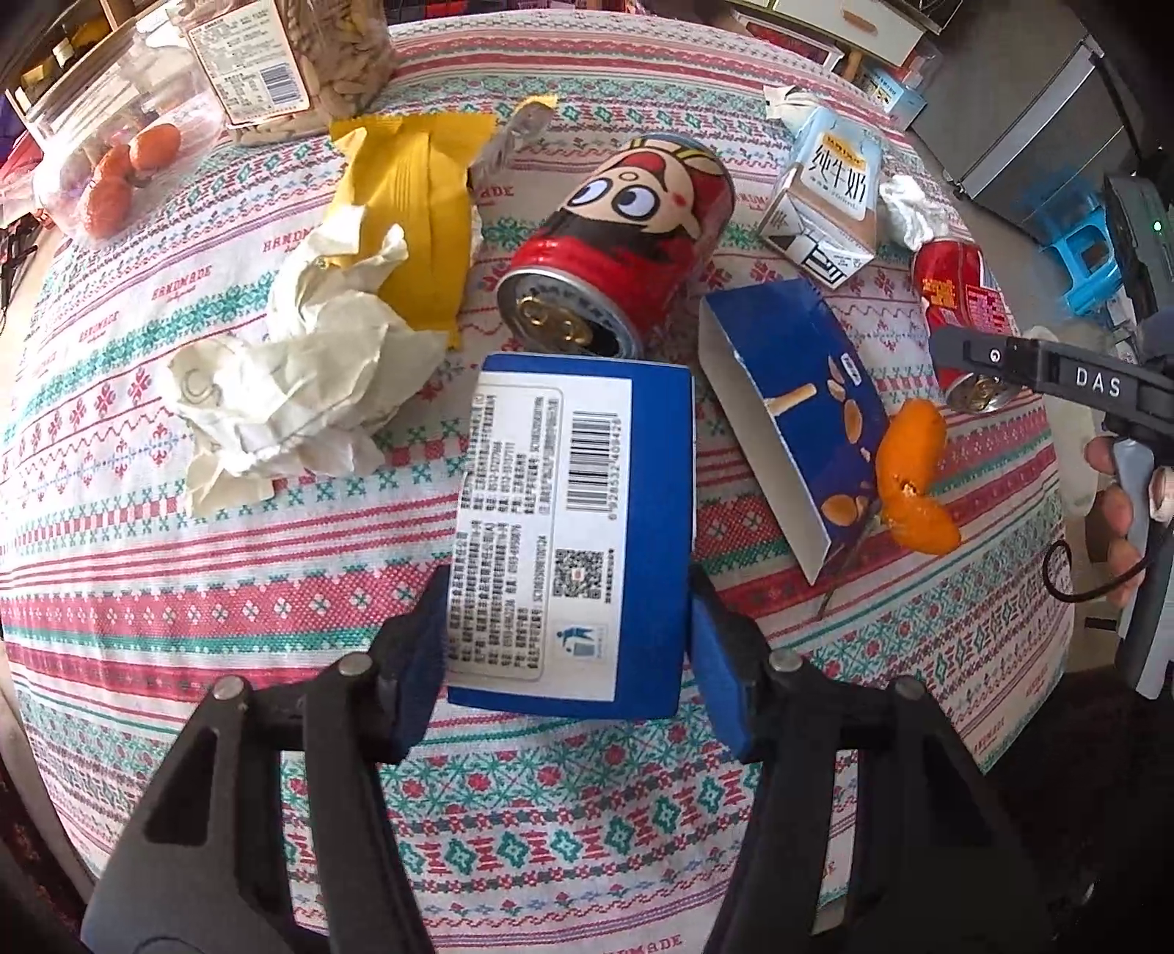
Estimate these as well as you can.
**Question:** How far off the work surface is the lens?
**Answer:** 13.4 cm

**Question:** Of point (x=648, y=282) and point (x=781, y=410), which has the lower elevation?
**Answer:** point (x=781, y=410)

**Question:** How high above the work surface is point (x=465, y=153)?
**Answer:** 2.2 cm

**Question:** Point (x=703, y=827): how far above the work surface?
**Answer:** 0.0 cm

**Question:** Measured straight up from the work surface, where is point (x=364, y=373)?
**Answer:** 4.2 cm

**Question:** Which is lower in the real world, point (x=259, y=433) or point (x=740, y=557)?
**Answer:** point (x=740, y=557)

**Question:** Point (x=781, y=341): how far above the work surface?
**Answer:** 1.9 cm

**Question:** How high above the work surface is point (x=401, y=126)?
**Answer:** 2.3 cm

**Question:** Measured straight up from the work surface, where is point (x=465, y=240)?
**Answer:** 1.9 cm

